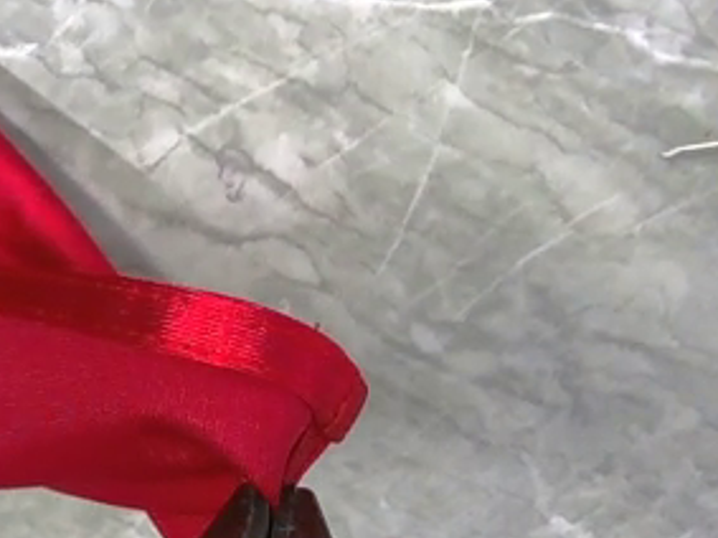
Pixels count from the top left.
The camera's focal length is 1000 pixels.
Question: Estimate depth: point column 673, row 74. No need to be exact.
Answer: Around 0.25 m.

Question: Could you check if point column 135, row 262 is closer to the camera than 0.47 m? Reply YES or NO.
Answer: YES

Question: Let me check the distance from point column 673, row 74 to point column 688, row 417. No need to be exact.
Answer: Straight line: 0.09 m.

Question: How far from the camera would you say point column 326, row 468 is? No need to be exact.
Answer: I'd estimate 0.26 m.

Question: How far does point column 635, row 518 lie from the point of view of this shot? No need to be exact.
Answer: 0.27 m, roughly.

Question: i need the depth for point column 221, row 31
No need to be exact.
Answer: It's 0.24 m away.

